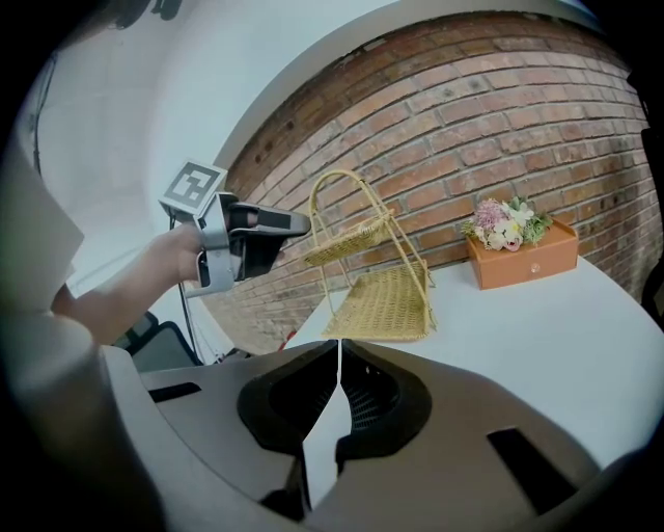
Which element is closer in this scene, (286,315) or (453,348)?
(453,348)

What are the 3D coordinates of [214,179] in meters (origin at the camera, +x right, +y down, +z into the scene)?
(-0.140, -0.095, 0.135)

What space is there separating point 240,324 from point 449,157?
190.6cm

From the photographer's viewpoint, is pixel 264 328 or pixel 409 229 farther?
pixel 264 328

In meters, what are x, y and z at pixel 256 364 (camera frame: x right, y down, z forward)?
(-0.041, 0.049, 0.064)

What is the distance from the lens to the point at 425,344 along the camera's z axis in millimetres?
243

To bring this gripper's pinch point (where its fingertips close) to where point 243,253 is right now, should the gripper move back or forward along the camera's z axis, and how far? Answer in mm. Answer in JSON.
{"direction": "forward", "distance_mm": 92}

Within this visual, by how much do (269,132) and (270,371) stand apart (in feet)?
2.290

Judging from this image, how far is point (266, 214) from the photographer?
0.178m

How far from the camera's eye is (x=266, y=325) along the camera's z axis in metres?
1.087

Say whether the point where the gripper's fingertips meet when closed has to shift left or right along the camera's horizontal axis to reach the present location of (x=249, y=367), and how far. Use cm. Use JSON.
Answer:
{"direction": "left", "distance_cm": 3.5}

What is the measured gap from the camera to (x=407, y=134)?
12.45 inches

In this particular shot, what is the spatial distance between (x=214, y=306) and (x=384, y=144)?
221.7cm

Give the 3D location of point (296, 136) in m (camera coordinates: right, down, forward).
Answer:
(-0.143, -0.423, 0.426)

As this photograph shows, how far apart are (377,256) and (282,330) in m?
0.872

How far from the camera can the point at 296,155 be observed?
456 millimetres

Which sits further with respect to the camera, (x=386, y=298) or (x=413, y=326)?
(x=386, y=298)

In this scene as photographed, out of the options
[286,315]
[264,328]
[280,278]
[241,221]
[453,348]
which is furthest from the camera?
[264,328]

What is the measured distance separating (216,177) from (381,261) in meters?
0.464

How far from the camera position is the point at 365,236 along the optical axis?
219 millimetres

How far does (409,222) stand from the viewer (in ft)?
1.361

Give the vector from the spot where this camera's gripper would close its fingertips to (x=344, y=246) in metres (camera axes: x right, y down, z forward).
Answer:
(0.016, -0.080, 0.137)

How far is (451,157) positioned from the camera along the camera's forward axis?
29.7 centimetres

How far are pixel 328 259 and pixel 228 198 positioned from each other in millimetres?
182

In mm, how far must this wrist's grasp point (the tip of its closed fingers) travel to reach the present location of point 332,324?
260

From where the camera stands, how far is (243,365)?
6.1cm

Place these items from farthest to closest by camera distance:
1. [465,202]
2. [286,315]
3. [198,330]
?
[198,330] > [286,315] > [465,202]
